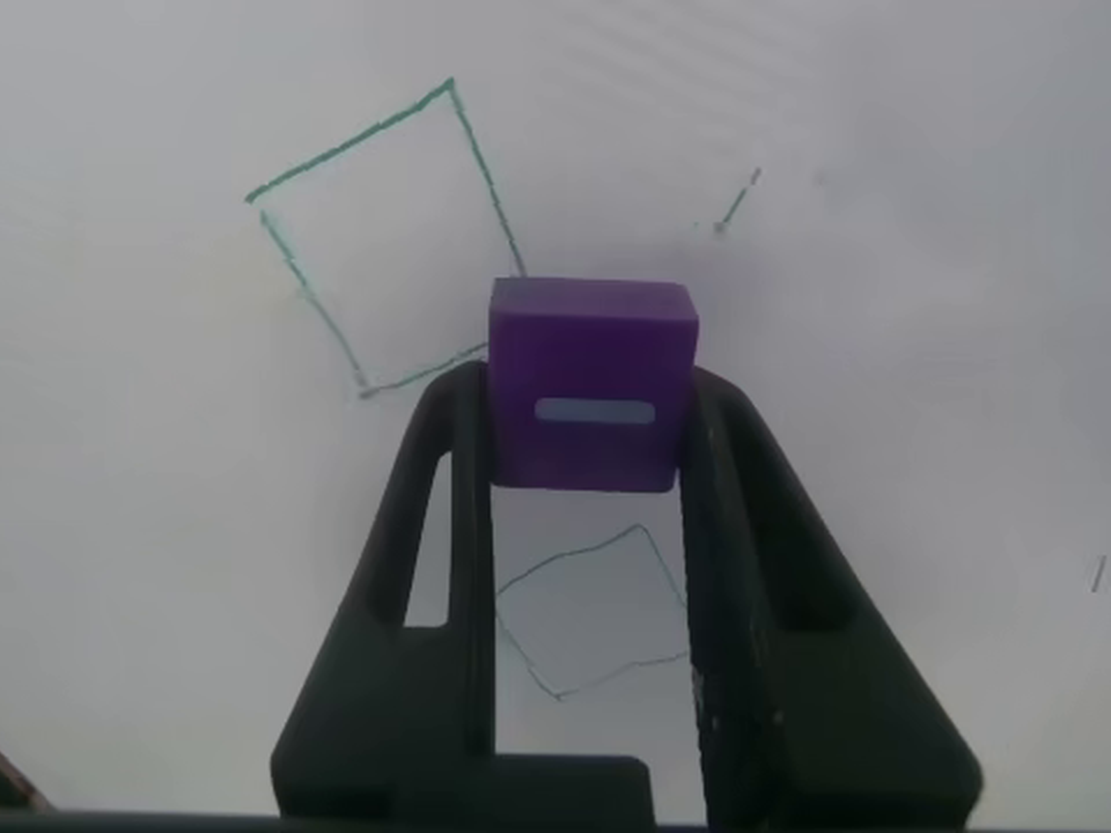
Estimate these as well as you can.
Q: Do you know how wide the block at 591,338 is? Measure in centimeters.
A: 2.9 cm
